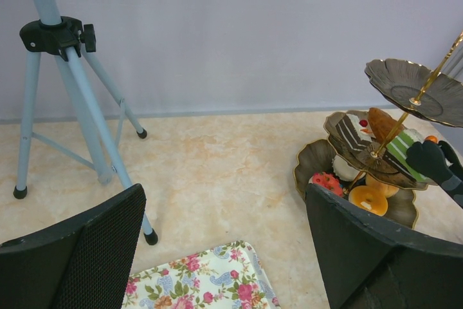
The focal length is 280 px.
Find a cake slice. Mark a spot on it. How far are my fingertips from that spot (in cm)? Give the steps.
Where the fingertips would meet: pixel (225, 190), depth: about 14.9 cm
Cake slice: pixel (357, 140), depth: about 45.9 cm
Ahead = object depth - fingertip depth = 45.9 - 14.9 = 31.0 cm
Right of the fingertips: about 22.0 cm
Down from the fingertips: about -4.4 cm
Straight-line distance = sqrt(ahead^2 + right^2 + down^2) = sqrt(31.0^2 + 22.0^2 + (-4.4)^2) = 38.3 cm
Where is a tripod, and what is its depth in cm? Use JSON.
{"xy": [54, 35], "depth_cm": 28.0}
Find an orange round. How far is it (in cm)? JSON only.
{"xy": [367, 197], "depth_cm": 53.0}
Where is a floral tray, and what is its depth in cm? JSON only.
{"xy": [215, 279], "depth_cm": 43.2}
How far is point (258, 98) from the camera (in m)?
0.720
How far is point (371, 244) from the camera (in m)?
0.082
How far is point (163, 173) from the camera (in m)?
0.556
